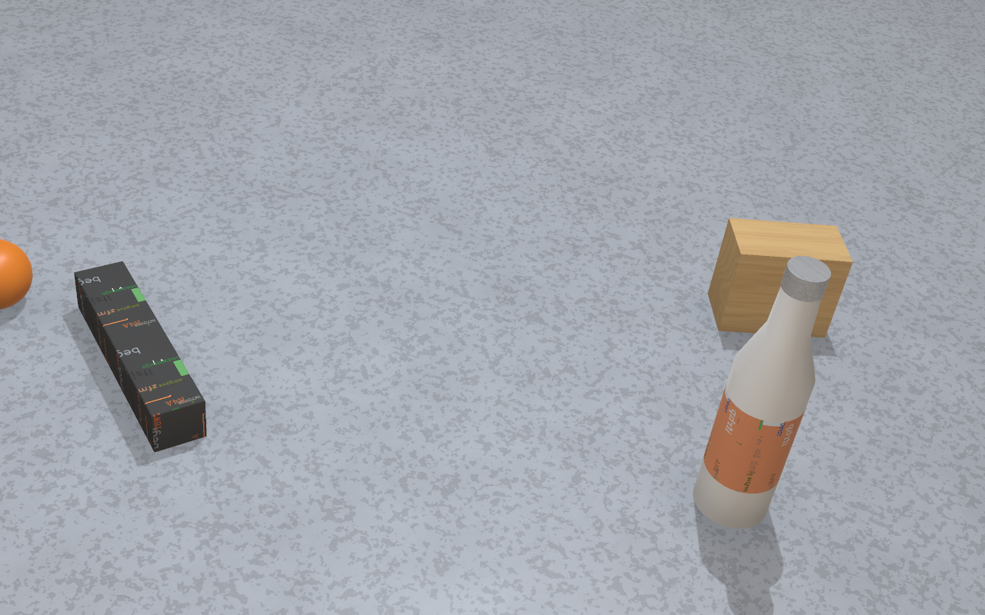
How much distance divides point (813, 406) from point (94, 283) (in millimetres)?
630

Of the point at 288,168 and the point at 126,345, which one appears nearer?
the point at 126,345

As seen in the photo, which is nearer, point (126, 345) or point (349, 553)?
point (349, 553)

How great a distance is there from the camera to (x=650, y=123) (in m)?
1.444

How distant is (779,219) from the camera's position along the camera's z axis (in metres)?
1.311

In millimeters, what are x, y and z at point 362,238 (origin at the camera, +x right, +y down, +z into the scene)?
(-128, -67, 1197)

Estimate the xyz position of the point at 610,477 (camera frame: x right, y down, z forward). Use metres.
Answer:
(0.095, 0.136, 0.981)

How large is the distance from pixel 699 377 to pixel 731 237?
0.444 feet

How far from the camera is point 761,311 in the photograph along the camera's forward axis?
1.134m

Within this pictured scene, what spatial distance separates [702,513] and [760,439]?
0.099 meters

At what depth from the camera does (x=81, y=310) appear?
105.7 cm

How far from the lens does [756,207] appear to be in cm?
132.3

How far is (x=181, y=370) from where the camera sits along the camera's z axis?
96.4cm

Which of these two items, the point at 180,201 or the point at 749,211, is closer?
the point at 180,201

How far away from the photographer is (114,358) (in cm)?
98.8

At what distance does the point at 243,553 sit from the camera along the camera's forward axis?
34.63 inches

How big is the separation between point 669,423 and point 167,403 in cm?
41.3
